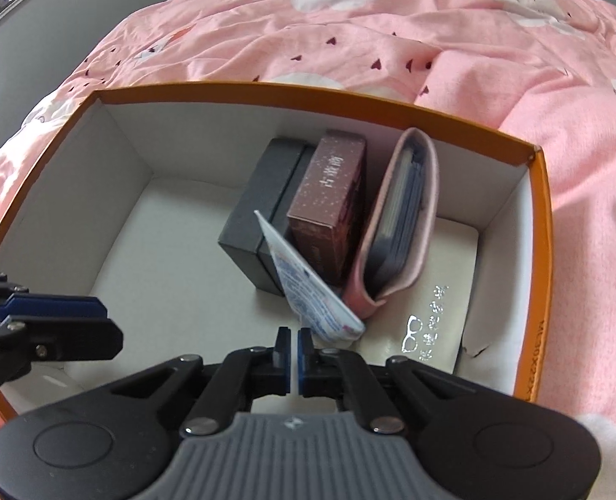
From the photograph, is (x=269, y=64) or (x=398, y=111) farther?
(x=269, y=64)

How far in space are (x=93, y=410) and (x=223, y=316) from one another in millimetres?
168

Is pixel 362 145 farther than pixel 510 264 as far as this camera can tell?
Yes

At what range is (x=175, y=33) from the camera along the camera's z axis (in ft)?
1.334

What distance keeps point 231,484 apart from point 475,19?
1.670 ft

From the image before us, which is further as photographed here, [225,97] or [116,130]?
[116,130]

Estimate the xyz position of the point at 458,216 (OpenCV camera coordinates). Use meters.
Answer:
(0.097, -0.022, 0.186)

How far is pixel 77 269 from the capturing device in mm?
216

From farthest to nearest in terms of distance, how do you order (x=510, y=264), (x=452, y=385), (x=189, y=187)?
(x=189, y=187), (x=510, y=264), (x=452, y=385)

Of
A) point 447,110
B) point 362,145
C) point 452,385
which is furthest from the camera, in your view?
point 447,110

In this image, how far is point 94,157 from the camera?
0.204 meters

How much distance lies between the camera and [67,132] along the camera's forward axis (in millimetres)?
170

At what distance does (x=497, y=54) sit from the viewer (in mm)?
250

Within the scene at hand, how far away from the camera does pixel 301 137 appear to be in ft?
0.576

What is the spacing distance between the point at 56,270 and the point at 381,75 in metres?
0.316

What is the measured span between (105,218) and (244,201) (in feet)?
0.525

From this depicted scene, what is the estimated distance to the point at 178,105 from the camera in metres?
0.177

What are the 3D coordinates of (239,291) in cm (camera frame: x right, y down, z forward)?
(-4.9, 3.0, 22.3)

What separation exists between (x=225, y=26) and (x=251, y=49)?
14.9cm

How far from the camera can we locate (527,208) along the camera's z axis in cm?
12.3

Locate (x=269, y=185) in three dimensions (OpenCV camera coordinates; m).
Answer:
(-0.021, -0.035, 0.168)

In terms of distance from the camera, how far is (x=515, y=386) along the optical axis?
89 millimetres

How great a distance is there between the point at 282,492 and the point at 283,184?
148 mm
